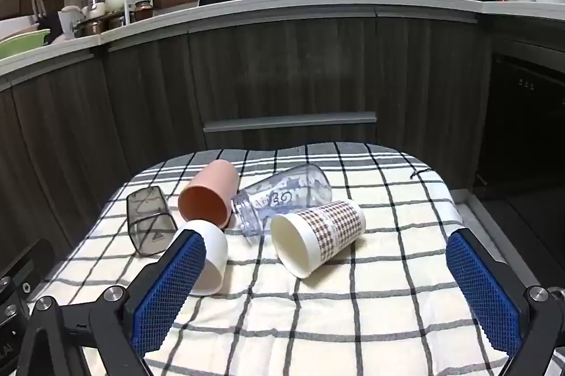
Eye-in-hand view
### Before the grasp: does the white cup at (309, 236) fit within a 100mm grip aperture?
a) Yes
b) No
a) Yes

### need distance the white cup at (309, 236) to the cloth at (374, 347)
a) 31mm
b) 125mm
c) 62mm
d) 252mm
b) 125mm

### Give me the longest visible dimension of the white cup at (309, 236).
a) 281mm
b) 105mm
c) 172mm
b) 105mm

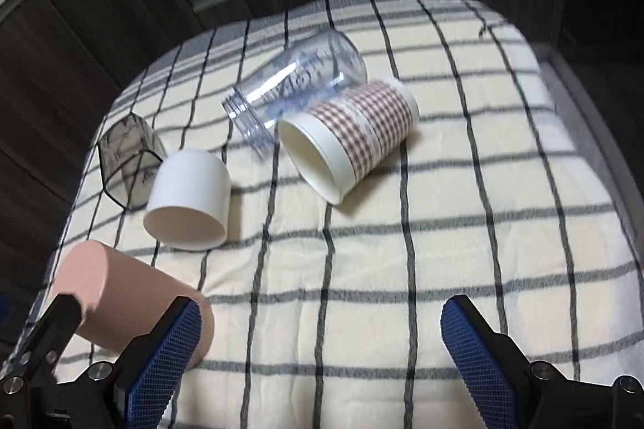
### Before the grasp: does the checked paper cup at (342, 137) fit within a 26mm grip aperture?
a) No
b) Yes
a) No

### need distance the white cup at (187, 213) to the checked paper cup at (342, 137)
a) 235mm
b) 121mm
b) 121mm

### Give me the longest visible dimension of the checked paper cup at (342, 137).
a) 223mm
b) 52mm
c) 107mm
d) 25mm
c) 107mm

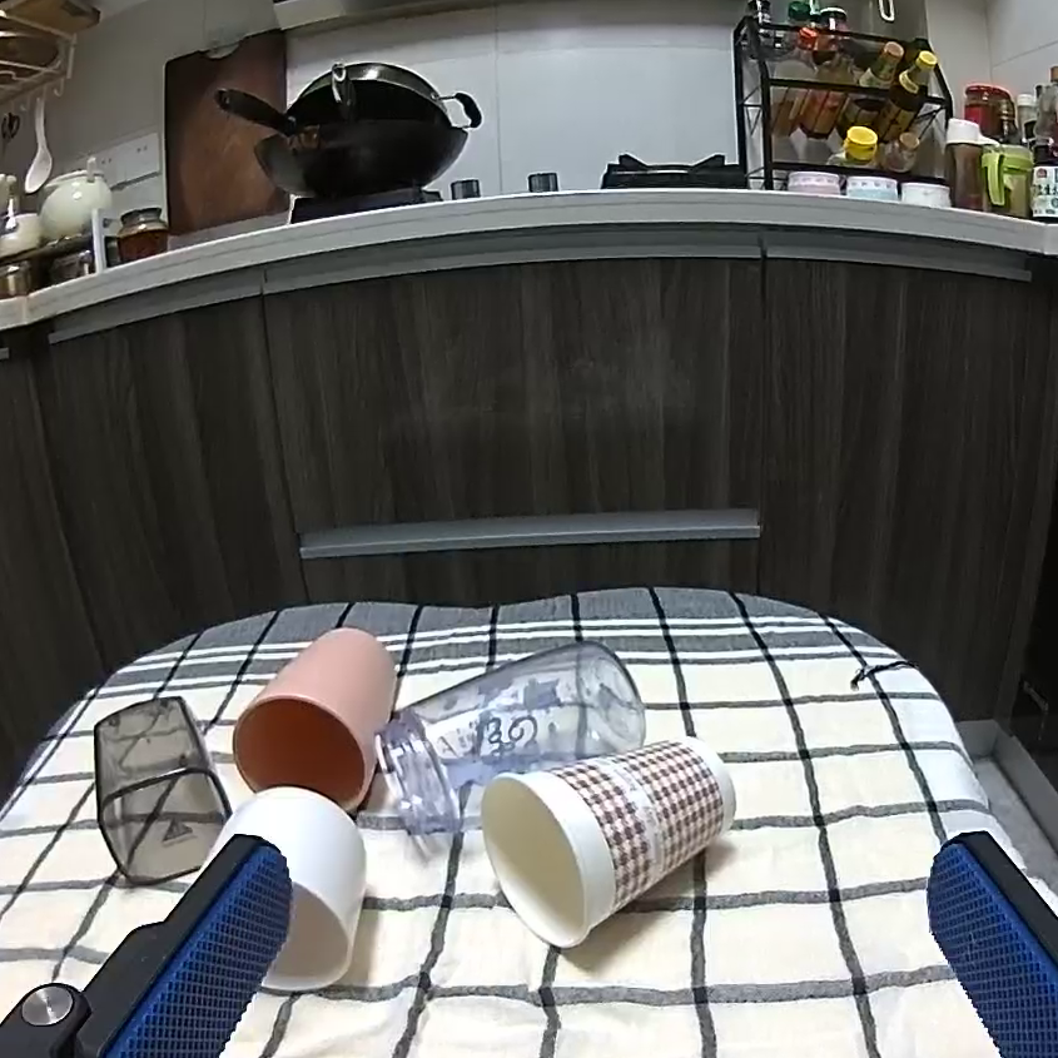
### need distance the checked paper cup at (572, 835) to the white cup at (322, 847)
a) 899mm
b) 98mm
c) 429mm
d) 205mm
b) 98mm

